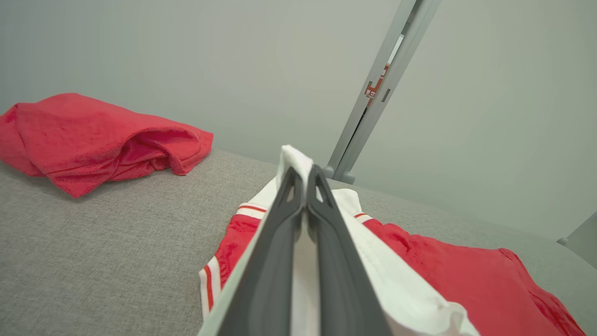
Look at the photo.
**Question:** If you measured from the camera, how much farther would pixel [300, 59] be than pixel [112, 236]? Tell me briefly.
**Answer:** I'd say 0.361 m.

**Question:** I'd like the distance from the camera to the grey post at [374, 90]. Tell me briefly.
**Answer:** Looks like 0.586 m.

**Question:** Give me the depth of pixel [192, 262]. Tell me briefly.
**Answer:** Looks like 0.188 m.

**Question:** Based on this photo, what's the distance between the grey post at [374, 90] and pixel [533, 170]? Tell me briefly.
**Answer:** I get 0.591 m.

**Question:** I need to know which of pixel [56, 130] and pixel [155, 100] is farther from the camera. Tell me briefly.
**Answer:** pixel [155, 100]

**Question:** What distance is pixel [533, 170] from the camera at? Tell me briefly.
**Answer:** 0.710 m or so.

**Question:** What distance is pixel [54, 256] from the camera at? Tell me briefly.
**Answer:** The depth is 0.158 m.

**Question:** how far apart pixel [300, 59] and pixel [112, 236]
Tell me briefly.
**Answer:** Looks like 0.501 m.

